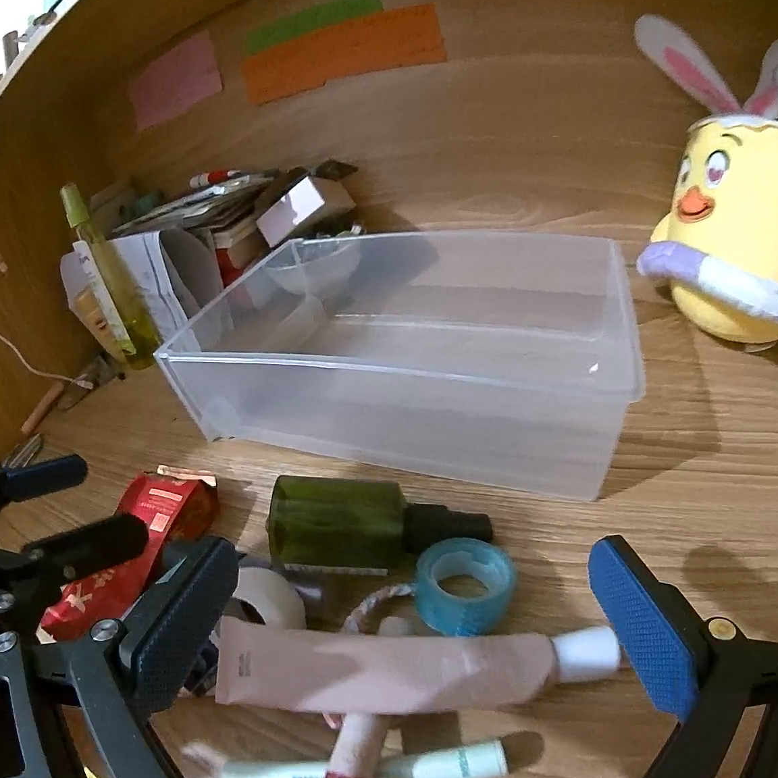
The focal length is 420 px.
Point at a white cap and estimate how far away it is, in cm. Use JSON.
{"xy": [589, 653], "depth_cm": 12.0}
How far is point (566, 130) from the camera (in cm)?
28.2
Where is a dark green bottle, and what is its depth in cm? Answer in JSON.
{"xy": [323, 525], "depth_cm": 15.5}
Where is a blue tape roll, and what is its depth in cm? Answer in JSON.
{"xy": [454, 616], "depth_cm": 14.0}
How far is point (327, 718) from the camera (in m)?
0.123
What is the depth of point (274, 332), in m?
0.308
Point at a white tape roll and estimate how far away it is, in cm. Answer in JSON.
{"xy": [267, 592], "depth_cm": 14.2}
